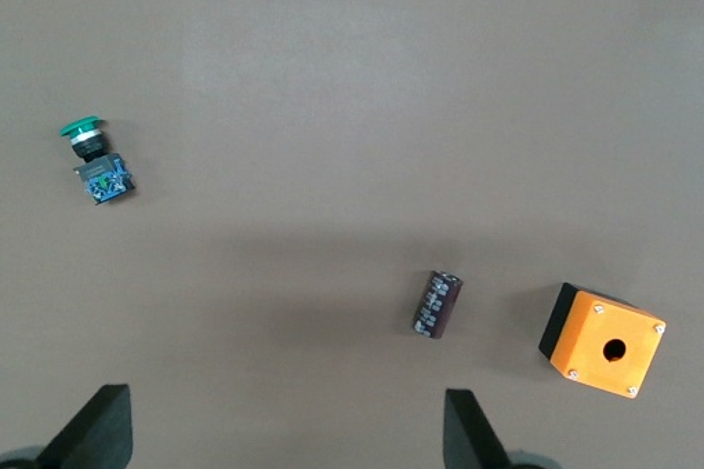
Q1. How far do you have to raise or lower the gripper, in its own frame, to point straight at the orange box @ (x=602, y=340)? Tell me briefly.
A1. It's 0.097 m down.

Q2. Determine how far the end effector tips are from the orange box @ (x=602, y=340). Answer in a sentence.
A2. The separation between the fingertips and the orange box @ (x=602, y=340) measures 0.415 m.

